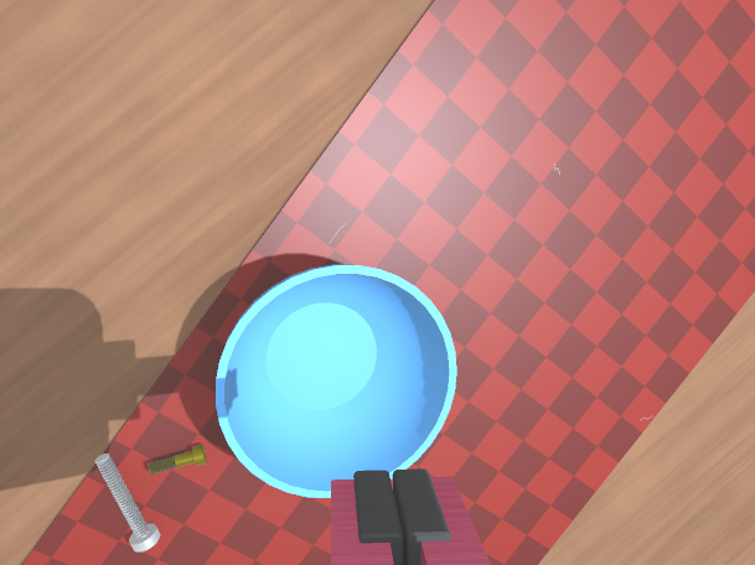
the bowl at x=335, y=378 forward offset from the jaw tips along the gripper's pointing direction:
115 mm
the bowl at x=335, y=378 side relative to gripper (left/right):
left
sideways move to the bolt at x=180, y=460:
left: 73 mm
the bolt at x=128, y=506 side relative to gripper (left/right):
left
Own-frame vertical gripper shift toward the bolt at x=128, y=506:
down
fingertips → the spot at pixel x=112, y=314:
139 mm
